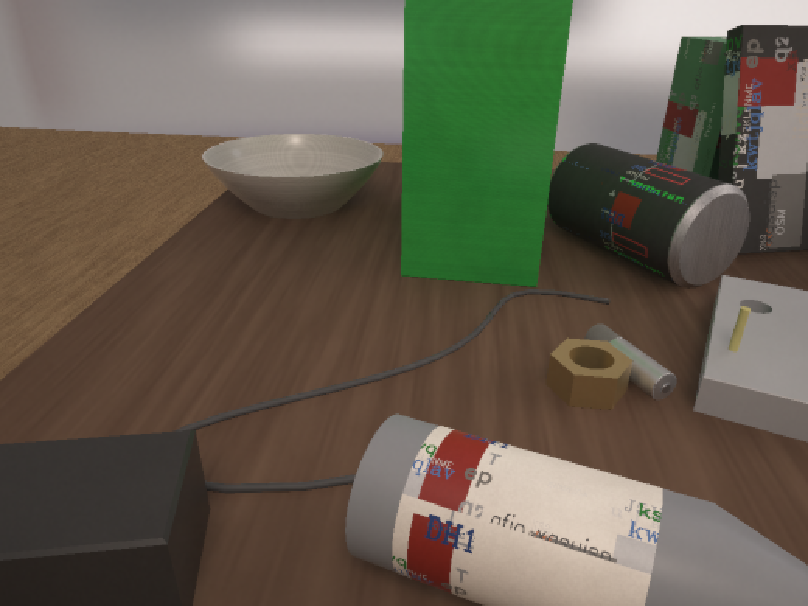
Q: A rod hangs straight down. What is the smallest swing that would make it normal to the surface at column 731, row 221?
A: 90°
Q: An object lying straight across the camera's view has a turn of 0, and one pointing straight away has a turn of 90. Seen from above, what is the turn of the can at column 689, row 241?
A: 63°
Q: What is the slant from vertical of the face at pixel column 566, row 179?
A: 24°
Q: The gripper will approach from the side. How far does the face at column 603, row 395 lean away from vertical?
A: 0°
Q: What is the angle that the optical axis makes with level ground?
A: 27°
